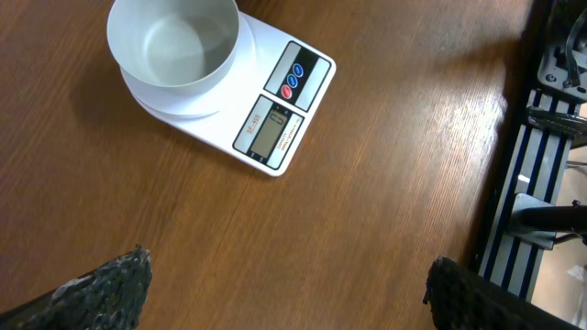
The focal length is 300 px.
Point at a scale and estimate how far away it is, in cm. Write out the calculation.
Pixel: (249, 117)
Endpoints: (196, 137), (255, 18)
Span in pixels = √((255 − 196)² + (137 − 18)²) = 133 px
Real span ≈ 15.3 cm
Depth = focal length × real span ÷ span in pixels = 300 × 15.3 ÷ 133 = 34.5 cm
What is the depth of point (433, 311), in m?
0.097
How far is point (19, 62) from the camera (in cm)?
34.9
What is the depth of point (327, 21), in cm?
37.1
